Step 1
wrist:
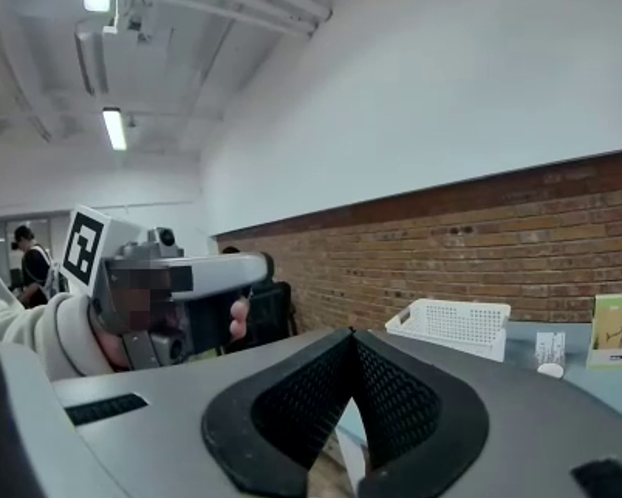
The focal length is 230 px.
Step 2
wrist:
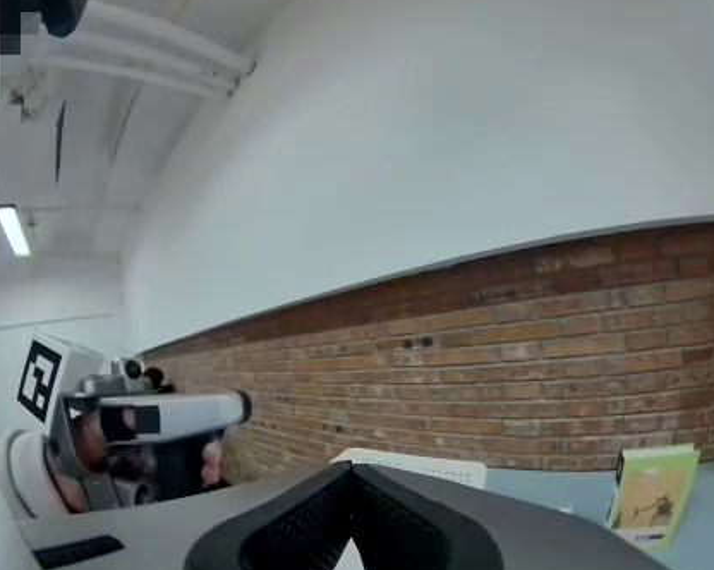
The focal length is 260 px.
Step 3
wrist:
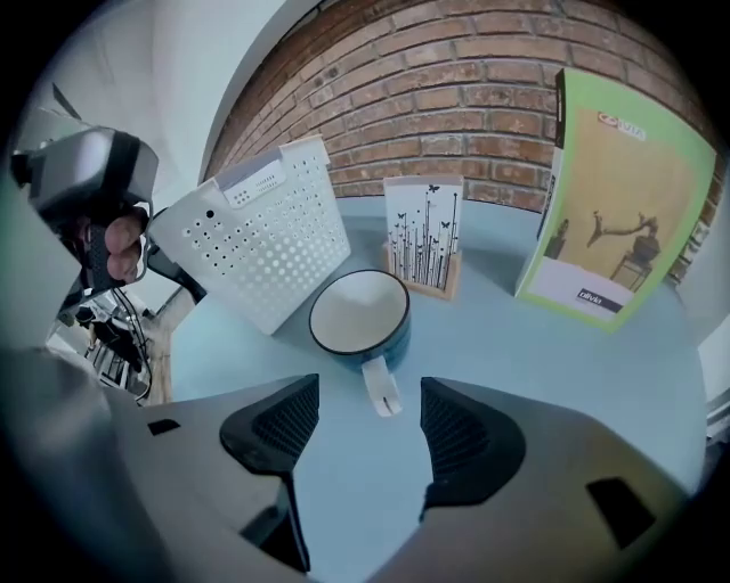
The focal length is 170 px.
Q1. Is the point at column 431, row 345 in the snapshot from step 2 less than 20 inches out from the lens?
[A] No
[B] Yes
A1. A

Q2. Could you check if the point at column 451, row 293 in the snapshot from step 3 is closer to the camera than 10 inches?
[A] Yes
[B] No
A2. A

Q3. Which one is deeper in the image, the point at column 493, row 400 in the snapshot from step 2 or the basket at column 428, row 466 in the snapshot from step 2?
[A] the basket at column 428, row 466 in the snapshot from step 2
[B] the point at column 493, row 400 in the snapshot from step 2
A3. B

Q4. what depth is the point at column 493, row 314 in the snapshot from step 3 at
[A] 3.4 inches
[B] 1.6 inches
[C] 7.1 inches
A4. C

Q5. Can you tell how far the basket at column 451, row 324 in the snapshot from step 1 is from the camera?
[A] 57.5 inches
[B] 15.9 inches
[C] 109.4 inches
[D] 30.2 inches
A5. D

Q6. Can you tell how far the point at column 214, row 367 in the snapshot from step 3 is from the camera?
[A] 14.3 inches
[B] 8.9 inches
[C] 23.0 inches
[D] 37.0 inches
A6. B

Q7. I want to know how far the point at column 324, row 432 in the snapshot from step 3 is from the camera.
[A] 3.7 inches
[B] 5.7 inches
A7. B

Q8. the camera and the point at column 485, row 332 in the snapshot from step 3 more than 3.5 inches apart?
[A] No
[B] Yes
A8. B

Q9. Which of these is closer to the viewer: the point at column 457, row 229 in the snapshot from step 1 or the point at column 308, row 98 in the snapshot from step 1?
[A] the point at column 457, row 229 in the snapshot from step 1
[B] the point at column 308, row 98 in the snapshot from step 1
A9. A

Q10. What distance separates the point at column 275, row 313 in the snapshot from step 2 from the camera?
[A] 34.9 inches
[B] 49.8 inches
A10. B

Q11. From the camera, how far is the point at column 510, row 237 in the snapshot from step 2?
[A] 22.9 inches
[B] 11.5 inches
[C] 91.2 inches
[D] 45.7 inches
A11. A

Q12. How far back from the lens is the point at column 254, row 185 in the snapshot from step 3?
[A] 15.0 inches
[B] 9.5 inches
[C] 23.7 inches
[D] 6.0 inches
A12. D

